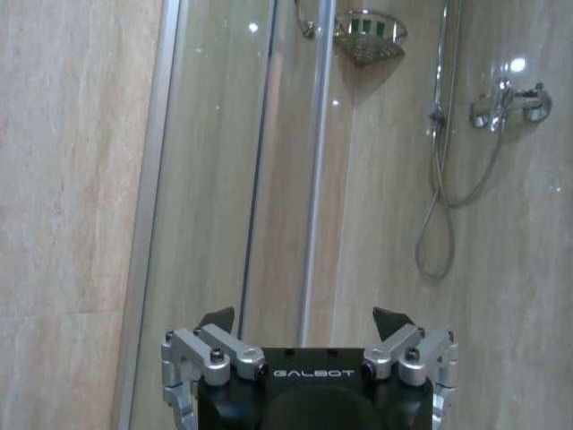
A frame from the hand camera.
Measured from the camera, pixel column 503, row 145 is 940 mm away.
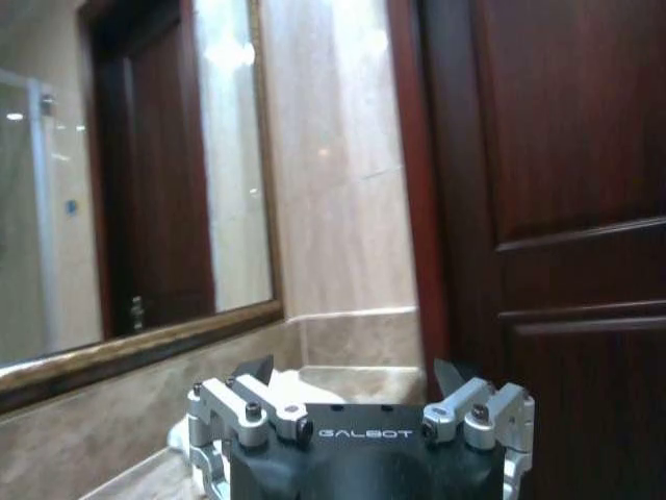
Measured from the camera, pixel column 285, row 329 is 990 mm away.
